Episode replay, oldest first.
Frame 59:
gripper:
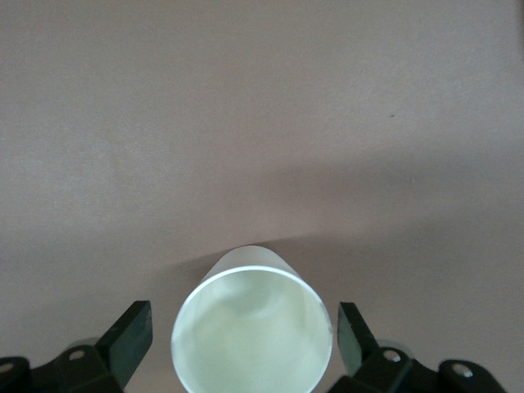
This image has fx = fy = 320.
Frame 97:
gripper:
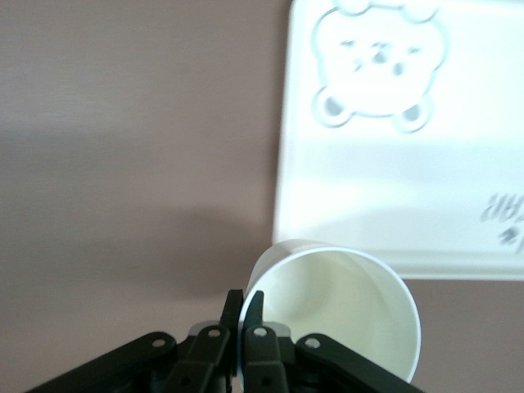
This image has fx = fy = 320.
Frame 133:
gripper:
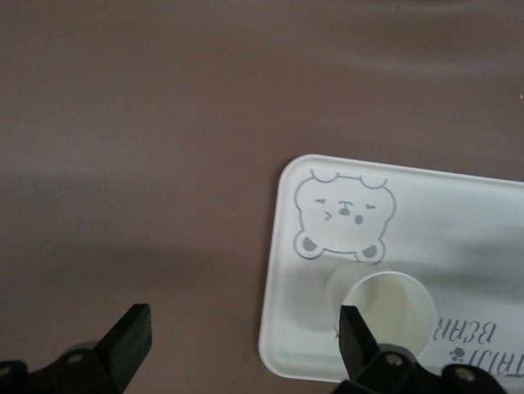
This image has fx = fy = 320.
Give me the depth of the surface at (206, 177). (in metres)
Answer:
approx. 0.318 metres
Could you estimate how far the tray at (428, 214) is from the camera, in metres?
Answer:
approx. 0.322 metres
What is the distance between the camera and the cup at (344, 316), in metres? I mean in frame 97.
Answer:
approx. 0.199 metres
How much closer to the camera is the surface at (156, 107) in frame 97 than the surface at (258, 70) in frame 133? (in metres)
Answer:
0.095 metres
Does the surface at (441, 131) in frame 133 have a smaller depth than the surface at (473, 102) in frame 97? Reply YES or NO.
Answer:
NO
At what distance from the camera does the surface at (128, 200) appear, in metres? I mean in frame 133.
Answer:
approx. 0.316 metres
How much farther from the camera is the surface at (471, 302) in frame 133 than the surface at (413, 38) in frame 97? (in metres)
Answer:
0.094 metres
